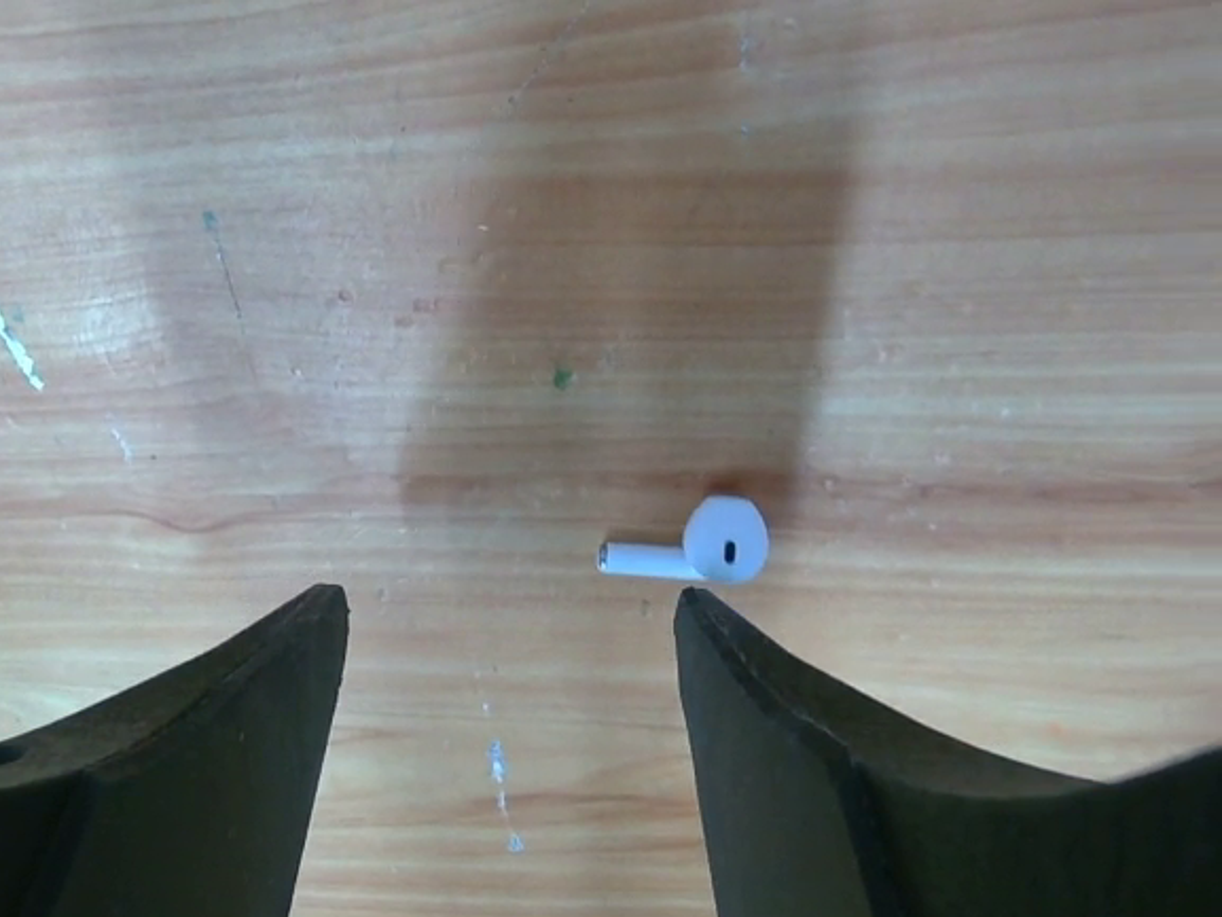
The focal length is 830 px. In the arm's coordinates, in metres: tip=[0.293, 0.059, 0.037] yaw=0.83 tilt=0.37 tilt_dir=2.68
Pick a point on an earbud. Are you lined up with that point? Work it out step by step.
Earbud: pixel (723, 549)
Where the gripper would land: (525, 541)
Offset right in the picture ≈ 0.039 m
Offset up in the picture ≈ 0.007 m
Picture right, in the arm's axes = (cos(yaw), sin(yaw)) = (cos(0.83), sin(0.83)) = (0.675, 0.738)
Picture up, in the arm's axes = (-sin(yaw), cos(yaw)) = (-0.738, 0.675)
Move = offset right · picture right + offset up · picture up = 0.039 · (0.675, 0.738) + 0.007 · (-0.738, 0.675) = (0.021, 0.034) m
Goal = tip + move = (0.293, 0.059) + (0.021, 0.034) = (0.314, 0.093) m
Length of the move = √(0.021² + 0.034²) = 0.040 m
Lined up (within 0.02 m)? 0.040 ≥ 0.02, so no
